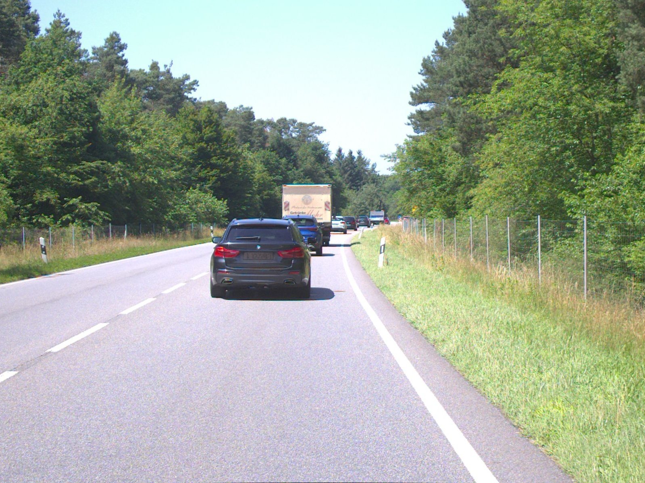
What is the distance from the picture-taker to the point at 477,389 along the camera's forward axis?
40.4 ft

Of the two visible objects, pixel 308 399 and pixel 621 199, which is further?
pixel 621 199

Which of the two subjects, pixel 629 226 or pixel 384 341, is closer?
pixel 384 341

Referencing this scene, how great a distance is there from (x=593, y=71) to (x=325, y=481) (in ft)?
111

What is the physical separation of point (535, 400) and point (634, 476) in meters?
3.21

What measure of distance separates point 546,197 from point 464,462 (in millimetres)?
35805

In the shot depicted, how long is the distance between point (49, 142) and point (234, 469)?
225 feet

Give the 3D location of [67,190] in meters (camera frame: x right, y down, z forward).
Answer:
(-13.80, -2.73, 74.76)

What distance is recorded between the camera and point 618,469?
7723 mm

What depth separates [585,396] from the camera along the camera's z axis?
1073 centimetres

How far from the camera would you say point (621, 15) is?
39.0 metres

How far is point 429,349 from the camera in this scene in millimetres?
15822

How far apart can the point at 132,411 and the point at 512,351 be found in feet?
16.3

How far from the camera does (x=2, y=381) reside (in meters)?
12.5

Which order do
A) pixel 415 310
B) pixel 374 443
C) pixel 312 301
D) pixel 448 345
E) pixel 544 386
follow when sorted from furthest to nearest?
pixel 312 301, pixel 415 310, pixel 448 345, pixel 544 386, pixel 374 443

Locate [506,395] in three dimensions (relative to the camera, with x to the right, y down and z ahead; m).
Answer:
(1.53, 1.27, 11.49)

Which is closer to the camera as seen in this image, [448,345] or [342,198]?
[448,345]

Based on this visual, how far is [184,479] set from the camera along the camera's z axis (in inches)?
316

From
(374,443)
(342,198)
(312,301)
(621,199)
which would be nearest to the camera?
(374,443)

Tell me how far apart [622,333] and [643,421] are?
6573mm

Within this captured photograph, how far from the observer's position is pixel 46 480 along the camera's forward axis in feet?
26.0

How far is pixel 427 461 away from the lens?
28.3 ft

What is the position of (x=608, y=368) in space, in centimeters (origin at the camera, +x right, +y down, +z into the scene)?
(277, 122, 1340)
